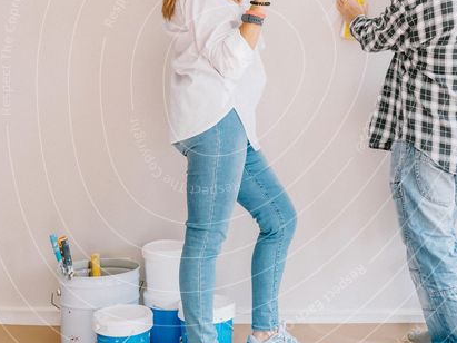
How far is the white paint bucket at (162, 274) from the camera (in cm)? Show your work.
Opposite edges: (161, 239), (161, 308)
True size ≈ 18.5 cm
Size in the image = 308 − 239 = 69 px
Focal length ≈ 680 px
Distance from the camera = focal length × true size ÷ size in the image = 680 × 18.5 ÷ 69 = 182.3 cm
